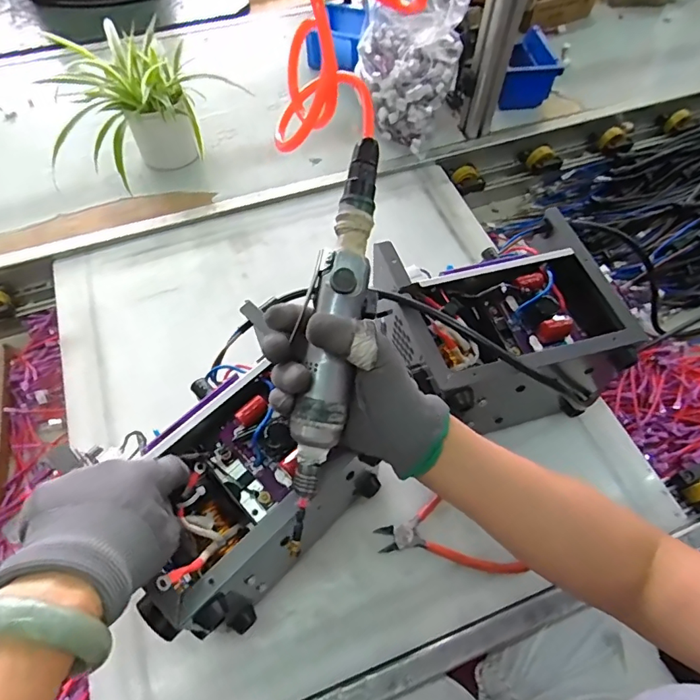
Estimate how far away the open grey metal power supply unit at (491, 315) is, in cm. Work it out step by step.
Opposite edges: (394, 345), (622, 299)
True size ≈ 24.8 cm
Apparent size = sqrt((622 - 394)^2 + (345 - 299)^2) = 233 px
Focal length ≈ 480 px
Depth = focal length * true size / apparent size = 480 * 24.8 / 233 = 51.1 cm
